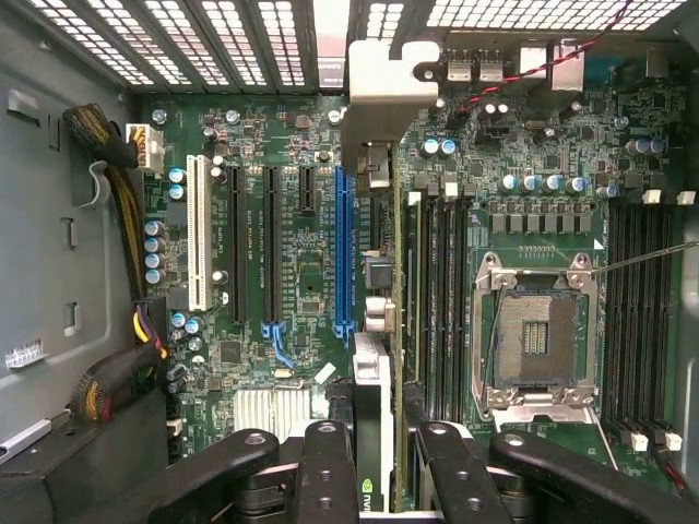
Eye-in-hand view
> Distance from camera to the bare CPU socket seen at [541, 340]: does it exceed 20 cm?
yes
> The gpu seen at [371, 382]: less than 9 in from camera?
yes
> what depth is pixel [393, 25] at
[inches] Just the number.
6.6
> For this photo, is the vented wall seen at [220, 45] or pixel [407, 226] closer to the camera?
vented wall seen at [220, 45]
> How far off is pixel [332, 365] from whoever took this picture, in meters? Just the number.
0.255
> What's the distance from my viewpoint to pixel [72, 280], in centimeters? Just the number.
19.3
